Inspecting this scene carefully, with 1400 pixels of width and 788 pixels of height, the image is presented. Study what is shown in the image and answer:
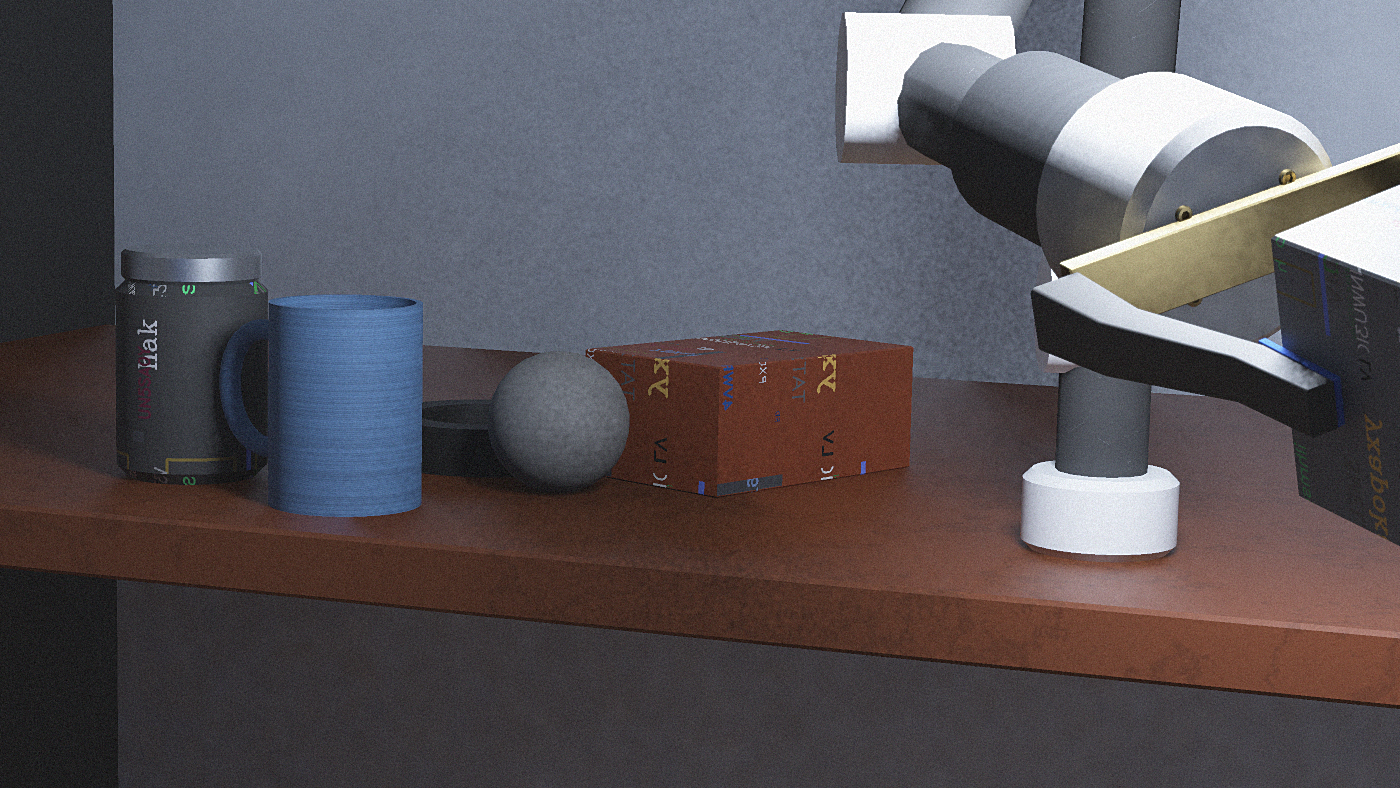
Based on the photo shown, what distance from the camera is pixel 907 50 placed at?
0.893 m

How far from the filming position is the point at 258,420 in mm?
1301

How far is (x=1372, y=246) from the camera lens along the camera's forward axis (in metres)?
0.635

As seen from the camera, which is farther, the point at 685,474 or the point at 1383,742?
the point at 1383,742

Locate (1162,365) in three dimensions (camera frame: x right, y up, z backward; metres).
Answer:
(0.118, 0.007, -0.684)

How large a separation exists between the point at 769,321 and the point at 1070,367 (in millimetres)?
667

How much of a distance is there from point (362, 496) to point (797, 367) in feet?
0.765

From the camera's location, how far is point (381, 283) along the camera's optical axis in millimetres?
1902

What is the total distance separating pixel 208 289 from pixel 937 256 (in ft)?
2.062

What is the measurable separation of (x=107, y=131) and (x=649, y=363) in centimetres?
77.4

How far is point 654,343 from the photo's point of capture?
1.365 m

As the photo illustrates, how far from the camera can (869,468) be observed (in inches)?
53.68

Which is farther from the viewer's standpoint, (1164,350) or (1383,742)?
(1383,742)

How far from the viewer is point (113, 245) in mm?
1959

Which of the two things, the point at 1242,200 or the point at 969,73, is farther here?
the point at 969,73

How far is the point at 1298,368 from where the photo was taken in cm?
65.2

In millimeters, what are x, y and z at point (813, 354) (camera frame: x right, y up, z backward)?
(57, 20, -1333)
